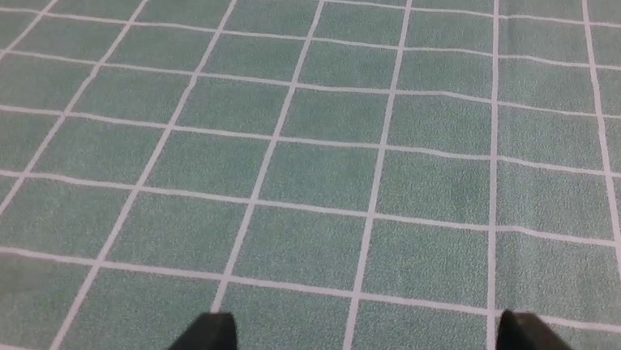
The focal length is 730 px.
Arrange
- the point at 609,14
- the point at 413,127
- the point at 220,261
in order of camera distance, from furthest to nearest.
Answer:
the point at 609,14
the point at 413,127
the point at 220,261

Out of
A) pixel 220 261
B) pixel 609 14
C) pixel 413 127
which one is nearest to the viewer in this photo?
pixel 220 261

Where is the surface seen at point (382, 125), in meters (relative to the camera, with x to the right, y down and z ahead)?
(0.032, -0.022, 0.329)

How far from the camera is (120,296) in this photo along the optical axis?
0.261m

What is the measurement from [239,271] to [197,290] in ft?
0.054

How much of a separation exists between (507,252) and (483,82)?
10.9 centimetres

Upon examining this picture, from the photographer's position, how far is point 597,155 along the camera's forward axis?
31.3 centimetres

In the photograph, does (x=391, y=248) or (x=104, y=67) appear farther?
(x=104, y=67)

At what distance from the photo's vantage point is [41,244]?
27.9 cm

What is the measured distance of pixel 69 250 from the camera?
0.277 meters

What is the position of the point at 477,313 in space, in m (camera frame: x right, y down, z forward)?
(0.058, 0.048, 0.254)

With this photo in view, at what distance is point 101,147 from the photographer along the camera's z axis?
1.046ft

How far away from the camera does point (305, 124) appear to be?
32.9 cm

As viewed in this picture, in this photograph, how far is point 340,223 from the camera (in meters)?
0.285

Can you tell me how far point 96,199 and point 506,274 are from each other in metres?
0.162

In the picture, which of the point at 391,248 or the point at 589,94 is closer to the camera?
the point at 391,248

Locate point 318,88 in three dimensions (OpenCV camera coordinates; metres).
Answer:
(0.004, -0.041, 0.348)

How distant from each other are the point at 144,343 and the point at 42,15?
0.222 m

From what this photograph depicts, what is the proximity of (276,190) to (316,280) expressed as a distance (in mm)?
49

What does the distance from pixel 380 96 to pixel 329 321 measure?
130mm

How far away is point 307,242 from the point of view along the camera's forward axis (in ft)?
0.914

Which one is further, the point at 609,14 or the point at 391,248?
the point at 609,14

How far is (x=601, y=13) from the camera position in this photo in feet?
1.309
